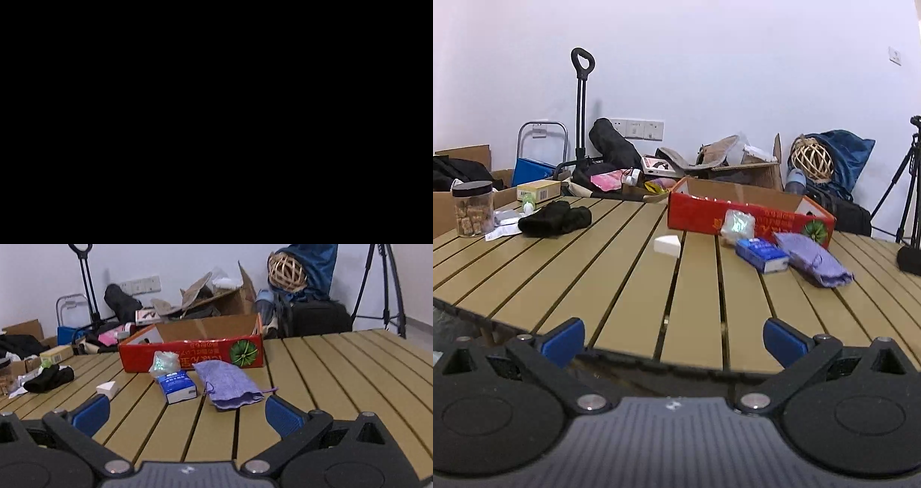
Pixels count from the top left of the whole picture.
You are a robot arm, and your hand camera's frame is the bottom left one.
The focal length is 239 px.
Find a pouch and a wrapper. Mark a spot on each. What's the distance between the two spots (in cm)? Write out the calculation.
Pouch: pixel (228, 386), depth ≈ 36.7 cm
Wrapper: pixel (165, 360), depth ≈ 47.2 cm
Difference in the image plane ≈ 11.2 cm
Depth difference = 47.2 − 36.7 = 10.5 cm
Total distance = √(difference in the image plane² + depth difference²) = √(11.2² + 10.5²) = 15.4 cm
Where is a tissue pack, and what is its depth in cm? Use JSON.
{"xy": [178, 386], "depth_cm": 40.3}
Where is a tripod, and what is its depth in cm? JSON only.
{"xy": [385, 273], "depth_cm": 77.2}
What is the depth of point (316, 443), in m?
0.07
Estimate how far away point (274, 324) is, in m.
0.72
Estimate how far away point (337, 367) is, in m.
0.41
